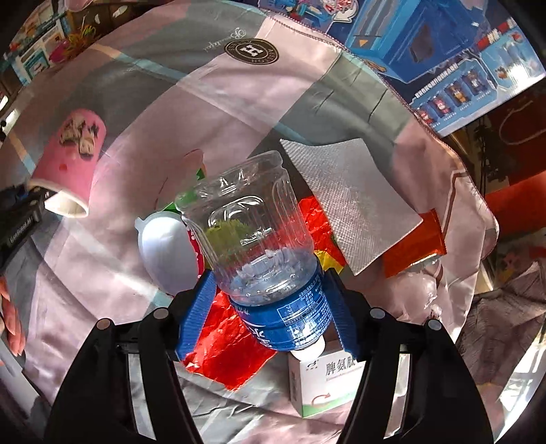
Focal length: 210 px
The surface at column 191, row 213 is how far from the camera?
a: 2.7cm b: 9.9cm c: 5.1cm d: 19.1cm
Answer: b
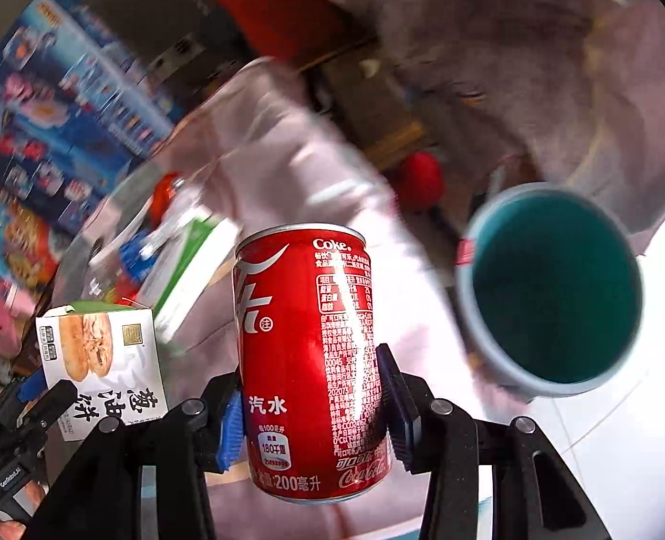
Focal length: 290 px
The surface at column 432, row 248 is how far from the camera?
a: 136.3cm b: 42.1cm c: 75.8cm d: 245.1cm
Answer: c
